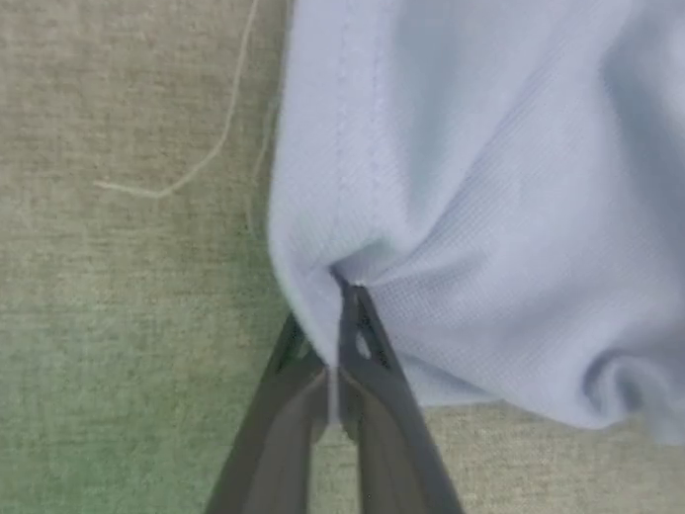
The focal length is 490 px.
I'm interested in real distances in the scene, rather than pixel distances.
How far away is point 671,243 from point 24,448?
0.464 ft

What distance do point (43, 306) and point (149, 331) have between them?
0.019 meters

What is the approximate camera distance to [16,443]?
84mm

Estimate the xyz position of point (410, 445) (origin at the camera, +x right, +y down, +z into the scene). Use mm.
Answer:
(9, 26, 67)

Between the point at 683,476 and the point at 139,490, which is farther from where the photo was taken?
the point at 683,476

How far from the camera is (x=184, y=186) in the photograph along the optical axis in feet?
0.287

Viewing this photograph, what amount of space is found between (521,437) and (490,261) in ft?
0.130

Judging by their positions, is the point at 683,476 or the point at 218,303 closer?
the point at 218,303

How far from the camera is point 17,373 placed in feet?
0.272

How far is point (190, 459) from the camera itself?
9.1 centimetres

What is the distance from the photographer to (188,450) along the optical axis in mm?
91

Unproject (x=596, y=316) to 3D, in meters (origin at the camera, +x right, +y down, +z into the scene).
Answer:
(0.055, 0.013, 0.109)

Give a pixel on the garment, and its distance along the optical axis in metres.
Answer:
(573, 221), 0.110 metres

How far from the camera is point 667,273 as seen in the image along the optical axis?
11.6 cm

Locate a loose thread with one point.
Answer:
(219,145)

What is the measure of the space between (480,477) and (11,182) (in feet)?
0.356

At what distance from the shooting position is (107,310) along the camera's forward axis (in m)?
0.085

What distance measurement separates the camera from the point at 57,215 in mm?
83
